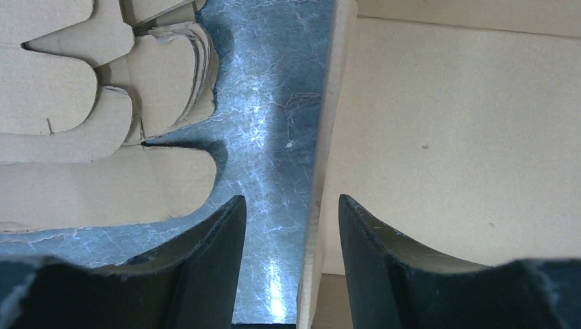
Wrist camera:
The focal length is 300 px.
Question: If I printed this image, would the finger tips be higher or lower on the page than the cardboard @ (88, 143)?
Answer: lower

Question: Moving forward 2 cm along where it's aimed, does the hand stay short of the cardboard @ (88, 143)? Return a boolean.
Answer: true

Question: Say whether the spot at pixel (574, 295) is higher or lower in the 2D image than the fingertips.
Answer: lower

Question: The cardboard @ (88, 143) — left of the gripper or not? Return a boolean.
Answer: true

